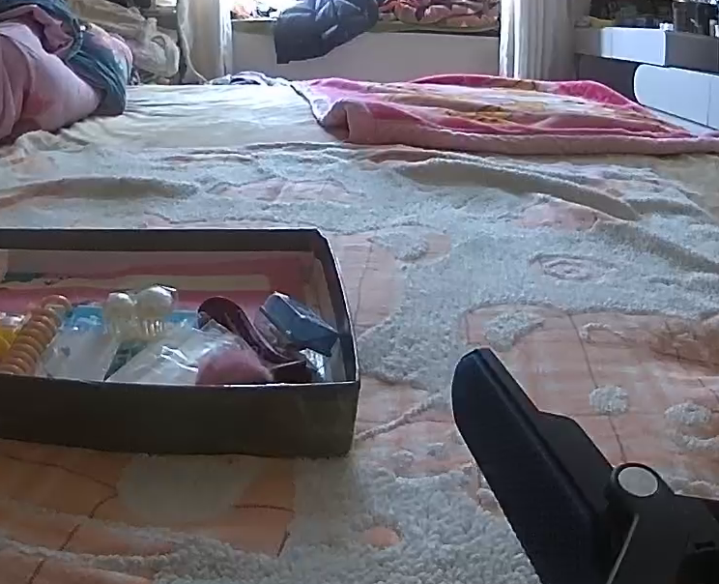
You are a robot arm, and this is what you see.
distance from camera to the spot at x=527, y=207, in cm? Digits only. -> 63.8
Find which of the spot at x=79, y=465 and the spot at x=601, y=312 lies farther from the camera. -> spot at x=601, y=312
how far is it the spot at x=79, y=465 to the spot at x=367, y=246
Report lengths in cm. Digits only. -> 34.9
The spot at x=367, y=246: how much farther than the spot at x=490, y=283, in cm? Digits only. -> 7.7
I want to know how far the spot at x=279, y=306 is from the camera. Report lengths in cm. Digits only. -> 33.5
Estimate the camera's range to the spot at x=51, y=140. Report lengths in cm. Digits only. -> 87.9
